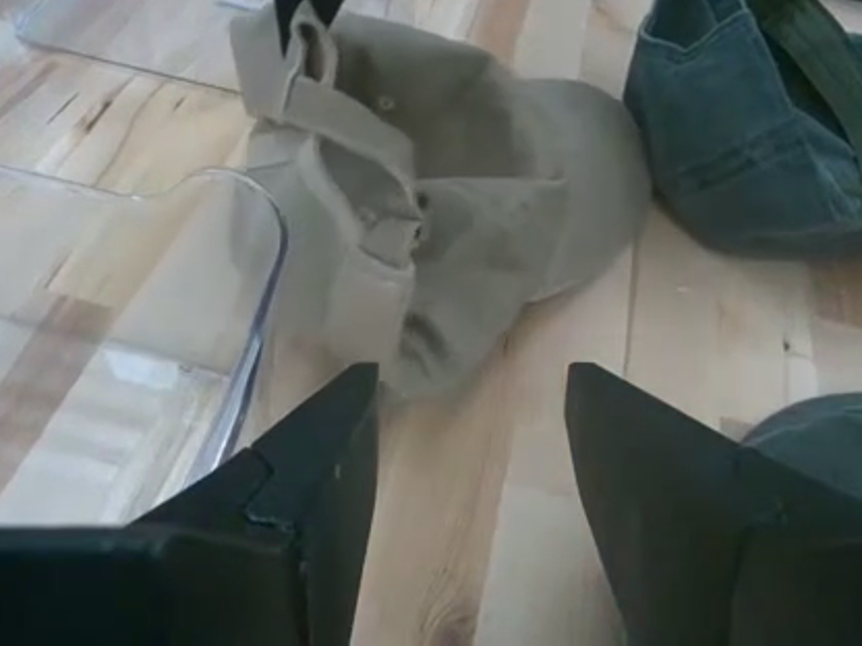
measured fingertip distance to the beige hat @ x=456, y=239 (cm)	13
